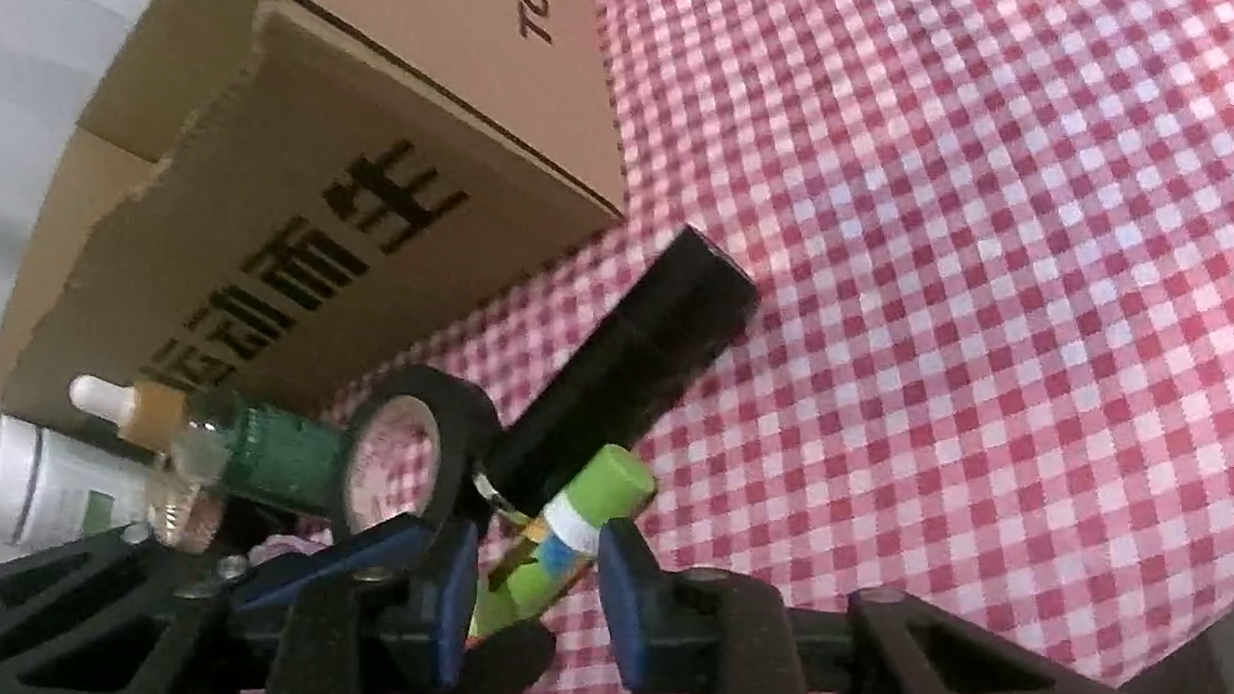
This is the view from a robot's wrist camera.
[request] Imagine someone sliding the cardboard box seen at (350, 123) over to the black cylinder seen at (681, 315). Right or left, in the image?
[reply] right
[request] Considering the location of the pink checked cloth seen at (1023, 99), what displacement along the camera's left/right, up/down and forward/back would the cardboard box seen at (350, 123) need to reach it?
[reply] right 140 mm / up 1 mm / back 34 mm
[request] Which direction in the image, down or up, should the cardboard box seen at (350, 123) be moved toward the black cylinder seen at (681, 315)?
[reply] down
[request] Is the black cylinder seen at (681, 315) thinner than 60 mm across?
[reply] yes
